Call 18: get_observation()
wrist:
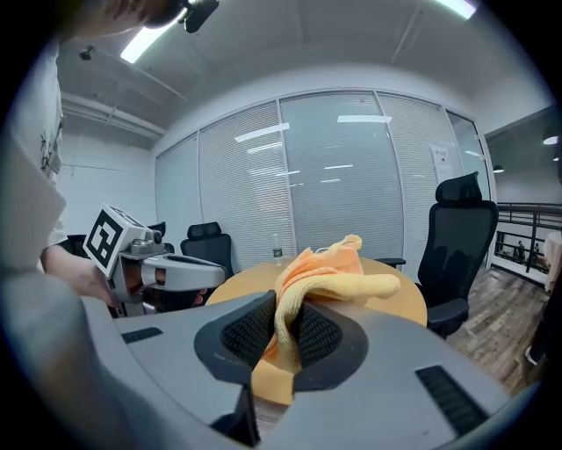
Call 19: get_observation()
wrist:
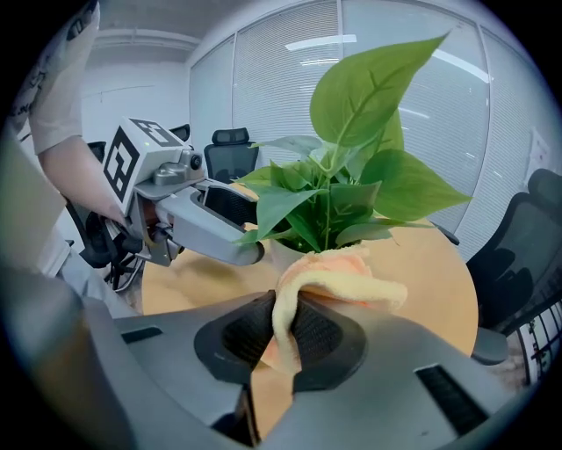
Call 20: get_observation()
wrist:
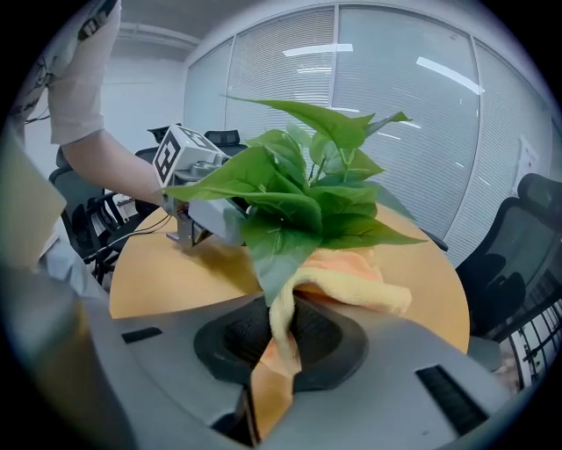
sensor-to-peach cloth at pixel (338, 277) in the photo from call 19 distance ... 0.1 m
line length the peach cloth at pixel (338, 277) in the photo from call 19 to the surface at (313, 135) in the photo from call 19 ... 1.1 m
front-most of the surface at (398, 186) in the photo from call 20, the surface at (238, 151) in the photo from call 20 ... The surface at (398, 186) in the photo from call 20
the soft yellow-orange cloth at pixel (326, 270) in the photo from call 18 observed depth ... 0.1 m
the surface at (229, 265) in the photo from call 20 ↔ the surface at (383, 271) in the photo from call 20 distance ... 0.3 m
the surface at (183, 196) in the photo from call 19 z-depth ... 0.1 m
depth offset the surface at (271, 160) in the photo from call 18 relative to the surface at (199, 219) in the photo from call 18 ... -0.2 m
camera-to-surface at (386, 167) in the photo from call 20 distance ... 0.7 m
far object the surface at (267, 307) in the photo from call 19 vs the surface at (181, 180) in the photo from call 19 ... The surface at (181, 180) in the photo from call 19
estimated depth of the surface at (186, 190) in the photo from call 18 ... 1.5 m
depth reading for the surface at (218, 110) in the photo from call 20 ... 1.1 m
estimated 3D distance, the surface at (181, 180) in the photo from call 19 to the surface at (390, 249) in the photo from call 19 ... 0.4 m
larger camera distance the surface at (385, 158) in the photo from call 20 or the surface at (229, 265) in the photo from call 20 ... The surface at (385, 158) in the photo from call 20
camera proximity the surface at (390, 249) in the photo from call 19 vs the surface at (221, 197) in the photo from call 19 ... The surface at (221, 197) in the photo from call 19
